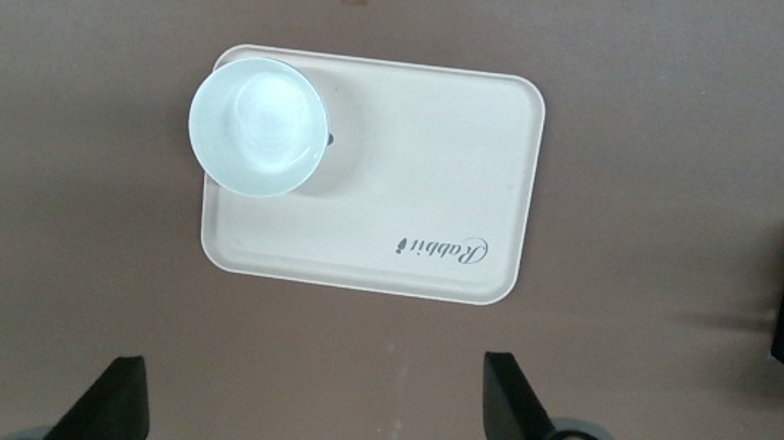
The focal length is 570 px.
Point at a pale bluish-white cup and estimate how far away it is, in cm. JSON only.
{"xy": [259, 132], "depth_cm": 52.6}
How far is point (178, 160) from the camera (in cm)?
55.1
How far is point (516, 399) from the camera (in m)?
0.12
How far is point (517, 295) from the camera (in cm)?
55.2
